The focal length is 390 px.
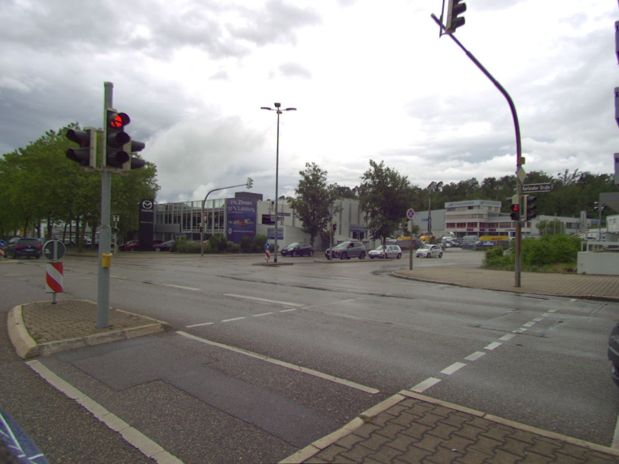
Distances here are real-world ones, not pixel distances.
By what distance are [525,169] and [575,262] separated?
330 inches

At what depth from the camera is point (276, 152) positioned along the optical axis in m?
25.9

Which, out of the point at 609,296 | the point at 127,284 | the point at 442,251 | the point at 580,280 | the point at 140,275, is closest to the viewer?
the point at 609,296

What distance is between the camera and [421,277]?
16.2 meters

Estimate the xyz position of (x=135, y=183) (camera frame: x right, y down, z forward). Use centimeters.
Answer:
(-1887, -511, 4186)

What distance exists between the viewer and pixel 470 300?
31.9 ft

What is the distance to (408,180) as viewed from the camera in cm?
5877

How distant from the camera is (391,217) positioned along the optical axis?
5672cm

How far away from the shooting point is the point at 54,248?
37.2 m

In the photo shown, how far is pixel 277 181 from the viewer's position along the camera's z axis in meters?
26.0

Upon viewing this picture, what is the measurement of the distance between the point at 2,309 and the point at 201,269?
38.3 ft

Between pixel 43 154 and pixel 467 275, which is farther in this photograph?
pixel 43 154

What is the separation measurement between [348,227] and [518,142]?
47909mm

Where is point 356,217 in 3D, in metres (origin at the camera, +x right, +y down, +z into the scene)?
(7.58, -2.23, 62.51)

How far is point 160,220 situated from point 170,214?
110 inches

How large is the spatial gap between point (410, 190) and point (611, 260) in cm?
4050

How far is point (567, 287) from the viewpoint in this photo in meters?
12.3

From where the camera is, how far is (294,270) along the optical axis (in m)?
20.6

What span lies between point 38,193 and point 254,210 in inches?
882

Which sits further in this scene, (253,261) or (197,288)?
(253,261)

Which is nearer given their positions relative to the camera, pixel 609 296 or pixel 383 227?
pixel 609 296

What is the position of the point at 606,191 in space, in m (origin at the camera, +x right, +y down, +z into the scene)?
(17.34, -2.29, 22.44)

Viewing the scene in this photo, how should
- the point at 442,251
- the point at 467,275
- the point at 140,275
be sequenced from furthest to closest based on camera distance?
the point at 442,251 → the point at 467,275 → the point at 140,275
